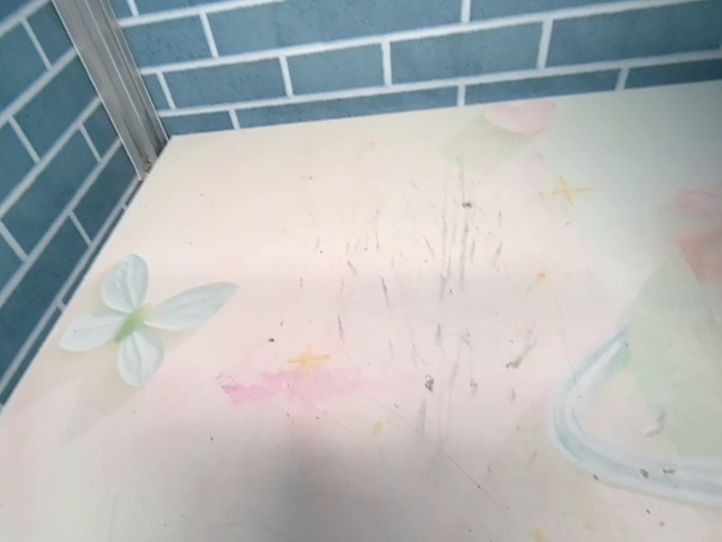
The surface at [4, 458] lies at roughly 22.8 cm from the camera.
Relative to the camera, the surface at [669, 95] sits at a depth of 38.0 cm.
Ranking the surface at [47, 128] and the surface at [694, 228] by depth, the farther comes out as the surface at [47, 128].
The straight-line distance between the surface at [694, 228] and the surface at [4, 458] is 40.3 cm.
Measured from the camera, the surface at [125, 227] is 35.6 cm away.
